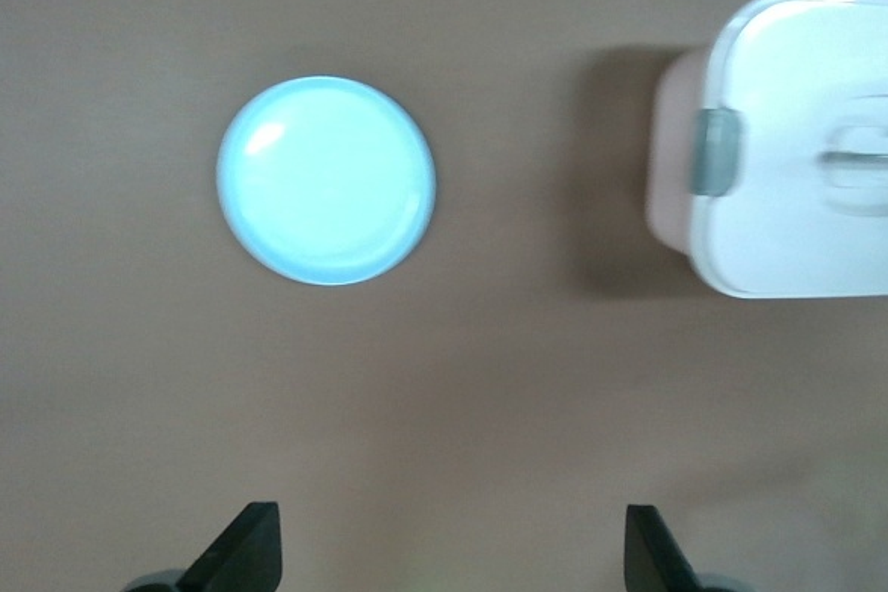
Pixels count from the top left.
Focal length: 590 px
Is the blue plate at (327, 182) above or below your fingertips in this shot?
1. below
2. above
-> 2. above
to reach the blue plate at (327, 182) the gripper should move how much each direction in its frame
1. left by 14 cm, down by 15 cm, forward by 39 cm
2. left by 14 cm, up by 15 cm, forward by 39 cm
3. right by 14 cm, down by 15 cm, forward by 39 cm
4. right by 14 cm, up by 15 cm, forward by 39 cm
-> 2. left by 14 cm, up by 15 cm, forward by 39 cm
